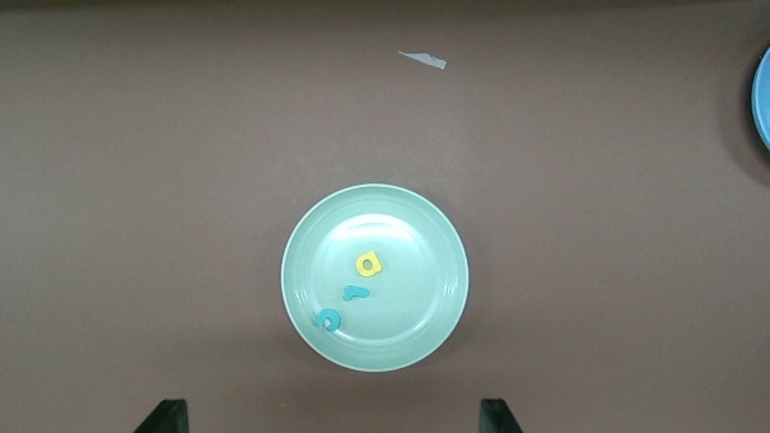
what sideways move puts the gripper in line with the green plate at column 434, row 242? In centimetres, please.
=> 8.3 cm to the right
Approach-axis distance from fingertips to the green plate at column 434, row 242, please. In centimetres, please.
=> 37.0 cm
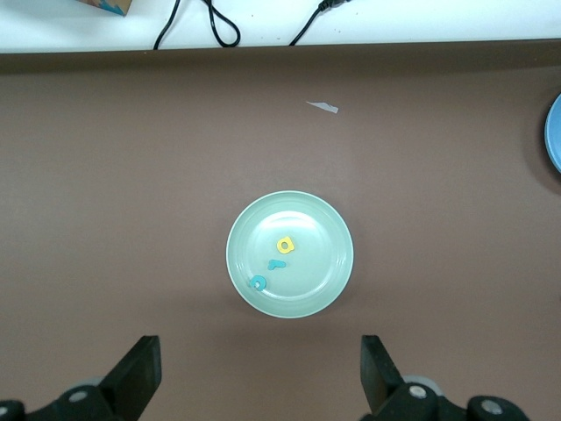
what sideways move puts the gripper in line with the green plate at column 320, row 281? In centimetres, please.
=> 6.9 cm to the right
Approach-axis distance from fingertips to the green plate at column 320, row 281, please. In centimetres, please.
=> 37.2 cm
